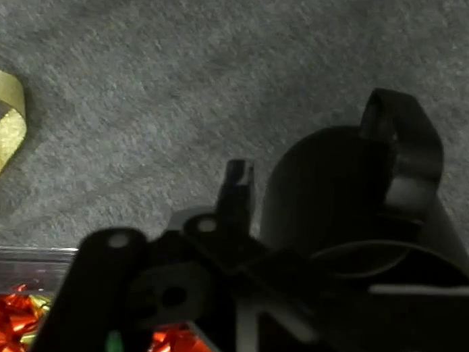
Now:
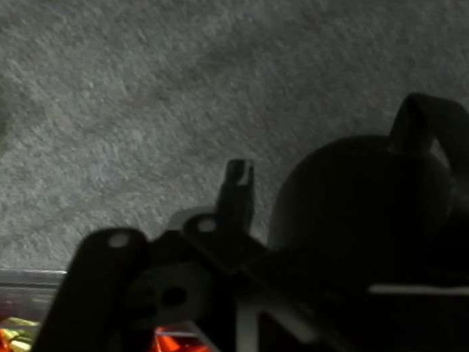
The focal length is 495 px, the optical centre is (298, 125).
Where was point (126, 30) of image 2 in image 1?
[145, 40]
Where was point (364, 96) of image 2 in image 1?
[341, 94]
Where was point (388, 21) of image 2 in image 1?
[359, 32]
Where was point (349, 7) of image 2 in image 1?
[327, 21]
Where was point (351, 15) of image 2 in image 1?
[329, 28]
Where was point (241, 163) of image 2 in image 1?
on the gripper
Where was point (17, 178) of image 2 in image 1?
[49, 166]
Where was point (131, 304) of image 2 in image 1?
on the gripper
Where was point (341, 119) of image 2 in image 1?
[323, 114]
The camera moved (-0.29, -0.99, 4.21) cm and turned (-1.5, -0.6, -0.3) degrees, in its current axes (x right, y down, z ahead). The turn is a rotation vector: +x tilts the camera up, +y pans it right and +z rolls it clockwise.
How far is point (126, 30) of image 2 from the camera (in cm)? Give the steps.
In image 1: (145, 40)
Lens distortion: small
Corrected for the turn = (145, 40) rotated by (1.5, 0.6, 0.3) degrees = (150, 26)
Parallax in x = 150 − 126 = 24 px
Pixels from centre = 150 − 298 = -148 px
Depth = (focal length × move right − pixels from centre × move ahead) / parallax = (495 × (-0.29) − (-148) × 4.21) / 24 = (-143.55 − (-623.08)) / 24 = 479.53 / 24 = 20.0 cm
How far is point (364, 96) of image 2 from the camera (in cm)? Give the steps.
In image 1: (341, 94)
Lens distortion: small
Corrected for the turn = (341, 94) rotated by (1.5, 0.6, 0.3) degrees = (347, 81)
Parallax in x = 347 − 364 = -17 px
Pixels from centre = 347 − 298 = 49 px
Depth = (focal length × move right − pixels from centre × move ahead) / parallax = (495 × (-0.29) − 49 × 4.21) / (-17) = (-143.55 − 206.29) / (-17) = -349.84 / (-17) = 20.6 cm
